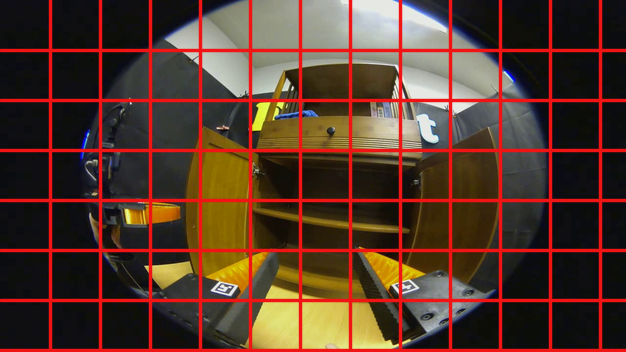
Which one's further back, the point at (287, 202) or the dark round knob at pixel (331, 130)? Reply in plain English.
It would be the point at (287, 202).
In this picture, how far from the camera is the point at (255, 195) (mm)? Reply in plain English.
Approximately 559 mm.
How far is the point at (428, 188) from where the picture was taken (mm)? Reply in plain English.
Its depth is about 321 mm.
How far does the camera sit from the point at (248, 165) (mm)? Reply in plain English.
Approximately 518 mm.
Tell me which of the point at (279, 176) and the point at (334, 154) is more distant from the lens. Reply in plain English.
Probably the point at (279, 176).
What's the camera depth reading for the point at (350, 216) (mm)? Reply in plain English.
Roughly 636 mm.
